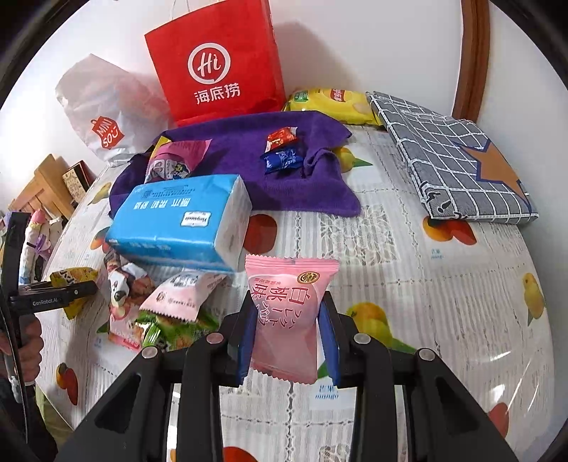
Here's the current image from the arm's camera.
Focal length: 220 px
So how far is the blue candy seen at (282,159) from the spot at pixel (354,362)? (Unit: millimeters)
Roughly 247 millimeters in a straight line.
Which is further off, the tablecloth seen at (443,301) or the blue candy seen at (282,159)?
The blue candy lies farther out.
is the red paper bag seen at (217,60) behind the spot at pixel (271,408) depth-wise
Yes
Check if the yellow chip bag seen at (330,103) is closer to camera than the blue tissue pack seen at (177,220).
No
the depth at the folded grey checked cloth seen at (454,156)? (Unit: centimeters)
Depth: 26.1 centimeters.
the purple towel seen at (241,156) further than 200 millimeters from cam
Yes
